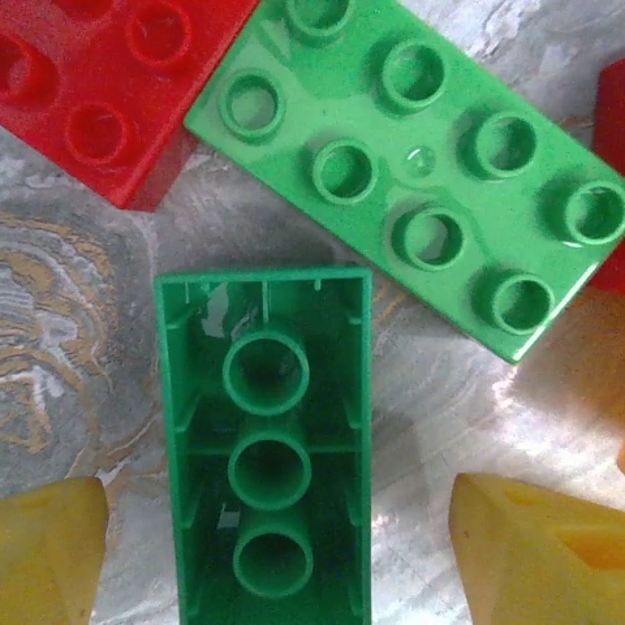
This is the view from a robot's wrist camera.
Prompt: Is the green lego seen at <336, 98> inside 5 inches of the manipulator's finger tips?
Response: yes

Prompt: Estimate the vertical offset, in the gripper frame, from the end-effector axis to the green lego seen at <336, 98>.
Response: up by 2.7 inches

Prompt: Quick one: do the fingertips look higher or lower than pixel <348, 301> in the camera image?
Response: lower

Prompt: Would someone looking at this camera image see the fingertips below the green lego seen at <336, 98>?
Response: yes

